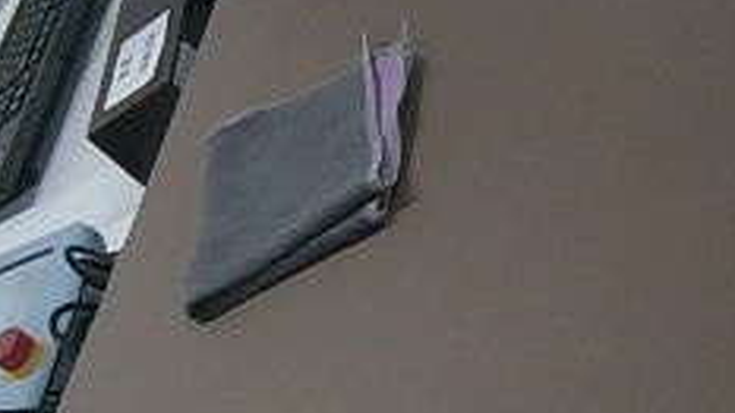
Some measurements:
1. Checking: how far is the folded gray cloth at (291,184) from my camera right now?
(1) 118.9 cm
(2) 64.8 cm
(2)
